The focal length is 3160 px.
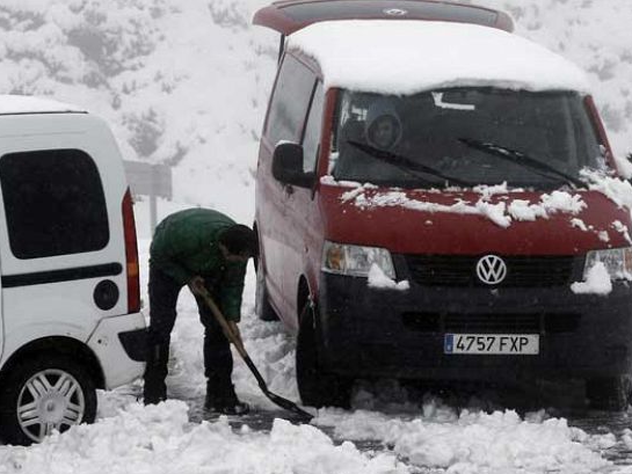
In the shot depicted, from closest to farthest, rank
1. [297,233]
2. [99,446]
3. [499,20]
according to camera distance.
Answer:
[99,446] < [297,233] < [499,20]

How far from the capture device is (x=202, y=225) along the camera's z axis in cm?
1698

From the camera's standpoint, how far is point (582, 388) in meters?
18.8

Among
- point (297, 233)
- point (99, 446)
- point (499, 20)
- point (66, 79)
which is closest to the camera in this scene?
point (99, 446)

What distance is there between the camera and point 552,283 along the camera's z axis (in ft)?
54.0

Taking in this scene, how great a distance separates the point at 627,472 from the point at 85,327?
2.74m

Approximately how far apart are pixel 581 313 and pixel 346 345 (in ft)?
4.05

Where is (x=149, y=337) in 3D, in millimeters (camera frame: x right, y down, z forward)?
(-922, 557, 17428)

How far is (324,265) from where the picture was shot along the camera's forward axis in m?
16.7

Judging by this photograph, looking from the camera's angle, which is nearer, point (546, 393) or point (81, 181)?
point (81, 181)

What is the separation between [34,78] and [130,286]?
60.6 m

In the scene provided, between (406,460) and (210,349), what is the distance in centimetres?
276

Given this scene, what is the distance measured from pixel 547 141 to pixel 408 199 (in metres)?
1.40

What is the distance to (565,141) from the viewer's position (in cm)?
1794

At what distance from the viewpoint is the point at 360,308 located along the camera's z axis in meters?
16.3

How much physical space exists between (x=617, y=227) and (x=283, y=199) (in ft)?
10.3

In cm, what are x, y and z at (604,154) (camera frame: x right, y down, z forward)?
(165, -47, 1810)

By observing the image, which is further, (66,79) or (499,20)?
(66,79)

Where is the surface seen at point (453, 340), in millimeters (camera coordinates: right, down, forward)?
(713, 533, 16320)

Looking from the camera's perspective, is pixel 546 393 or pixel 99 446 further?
pixel 546 393

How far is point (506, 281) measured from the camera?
53.6 feet

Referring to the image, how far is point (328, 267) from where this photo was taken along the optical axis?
54.5 ft

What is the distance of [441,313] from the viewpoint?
16.3m
